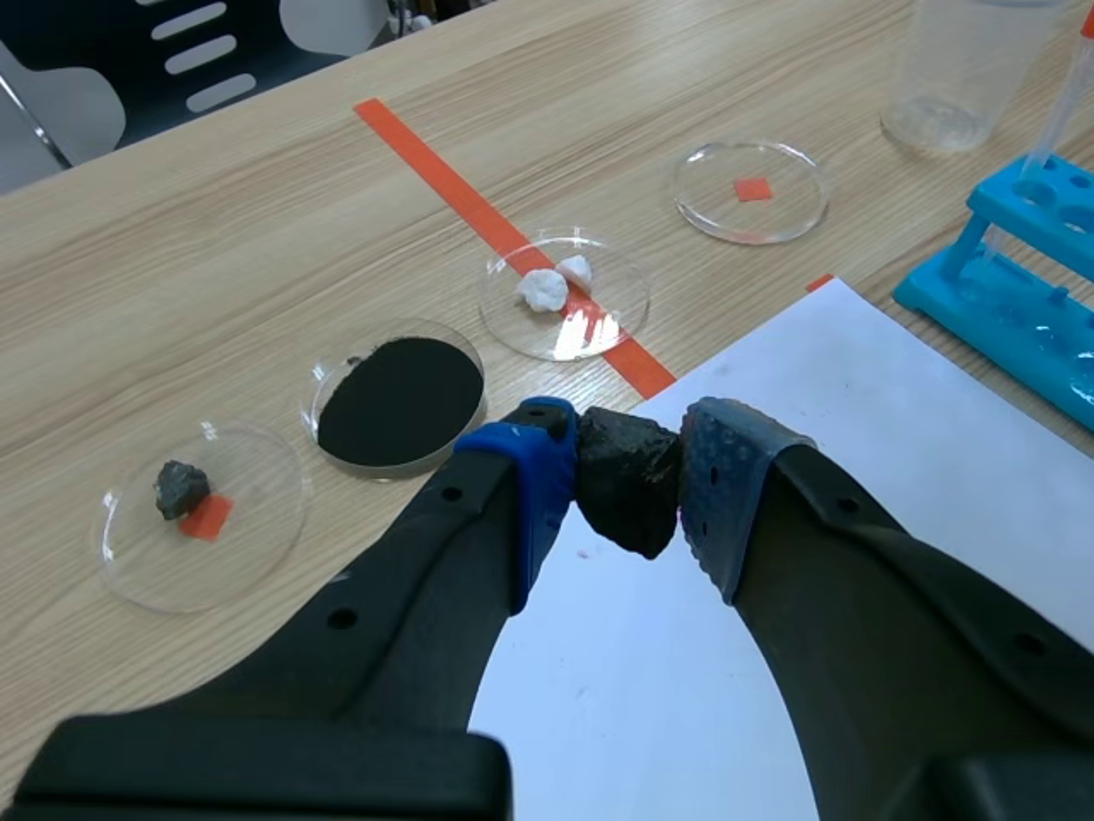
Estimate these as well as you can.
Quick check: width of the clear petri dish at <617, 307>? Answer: 92 mm
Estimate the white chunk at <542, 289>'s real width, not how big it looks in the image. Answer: 26 mm
